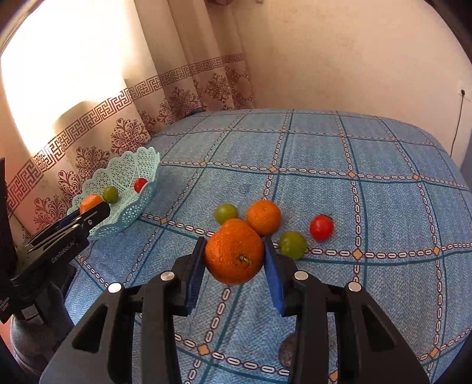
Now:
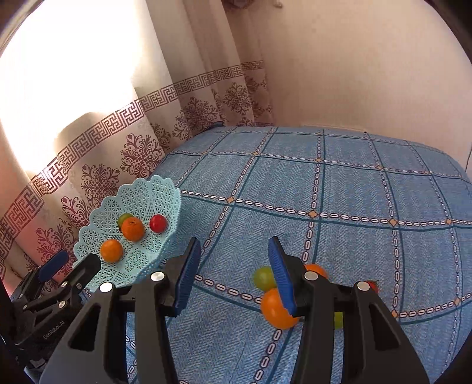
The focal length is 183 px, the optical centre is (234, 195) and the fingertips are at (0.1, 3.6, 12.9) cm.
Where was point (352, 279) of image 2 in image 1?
[309, 218]
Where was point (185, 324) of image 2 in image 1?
[157, 262]
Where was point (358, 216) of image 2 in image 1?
[316, 169]
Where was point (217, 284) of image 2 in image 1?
[187, 226]
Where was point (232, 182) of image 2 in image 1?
[205, 151]
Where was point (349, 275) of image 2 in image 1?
[306, 215]
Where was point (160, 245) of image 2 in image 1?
[140, 196]
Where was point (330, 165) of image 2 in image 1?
[293, 134]
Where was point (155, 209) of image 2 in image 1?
[140, 176]
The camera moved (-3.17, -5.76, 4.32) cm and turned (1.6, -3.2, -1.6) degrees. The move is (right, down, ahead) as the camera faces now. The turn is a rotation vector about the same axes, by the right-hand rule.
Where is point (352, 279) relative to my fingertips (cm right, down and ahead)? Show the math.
Same point in image 1: (309, 218)
Lens distortion: too large to triangulate
Depth by eye: about 15.6 cm
Right of the camera: about 13.3 cm
Down from the camera: about 9.4 cm
Offset = (right, down, depth) - fingertips = (13.3, 9.4, 15.6) - (0.1, 3.6, 12.9) = (13.2, 5.8, 2.7) cm
Would closing now pinch that exact spot? no
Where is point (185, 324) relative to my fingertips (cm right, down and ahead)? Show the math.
Same point in image 1: (157, 262)
Lens distortion: too large to triangulate
Depth by eye: about 16.1 cm
Right of the camera: about -5.5 cm
Down from the camera: about 14.5 cm
Offset = (right, down, depth) - fingertips = (-5.5, 14.5, 16.1) - (0.1, 3.6, 12.9) = (-5.6, 10.9, 3.2) cm
Would closing now pinch that exact spot? no
